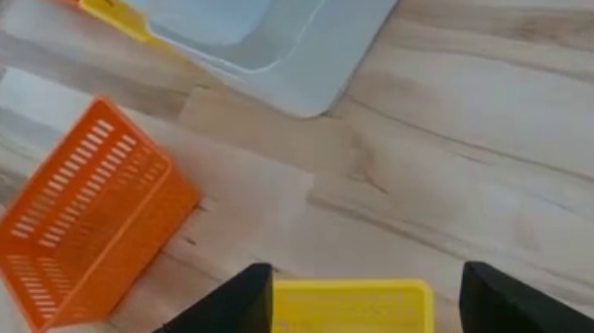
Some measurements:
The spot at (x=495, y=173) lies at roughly 0.319 meters from the camera.
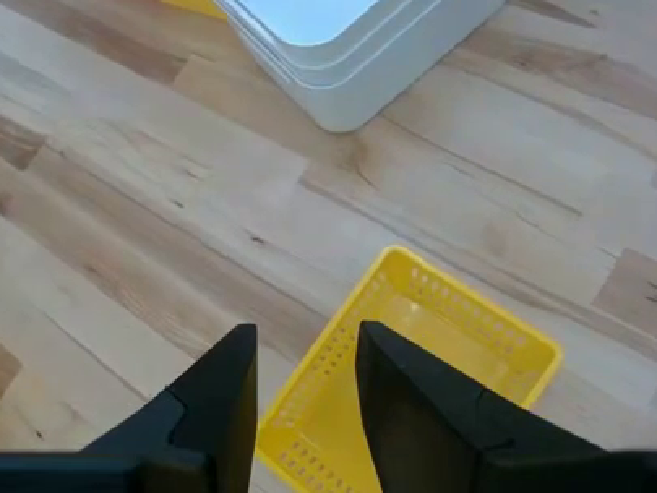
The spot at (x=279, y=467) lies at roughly 0.307 meters from the camera.
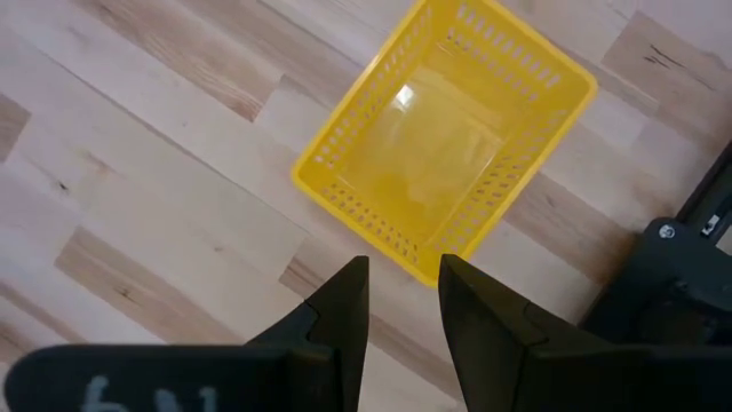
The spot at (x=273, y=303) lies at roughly 0.282 meters from the camera.
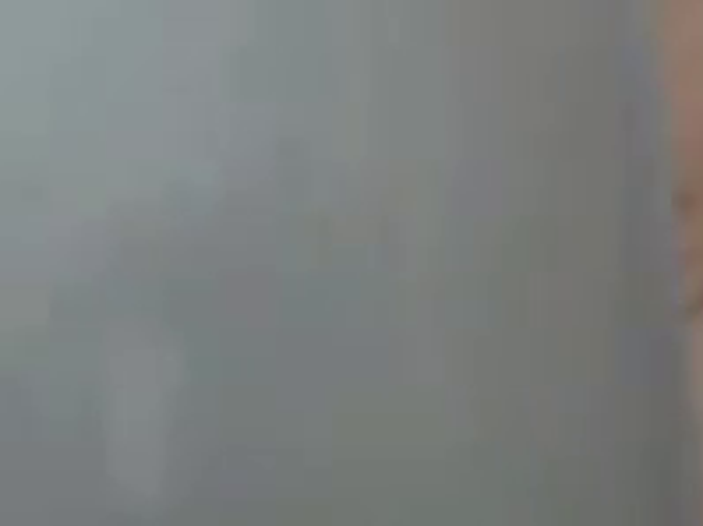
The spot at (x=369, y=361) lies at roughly 0.236 meters from the camera.
